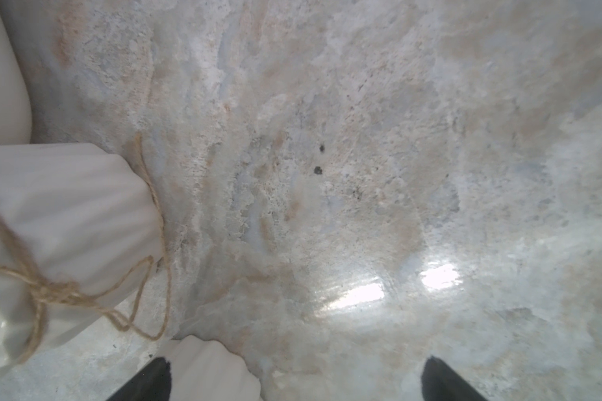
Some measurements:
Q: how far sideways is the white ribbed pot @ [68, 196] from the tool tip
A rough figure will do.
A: 4 in to the left
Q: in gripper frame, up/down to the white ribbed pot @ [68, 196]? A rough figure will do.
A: 2 in up
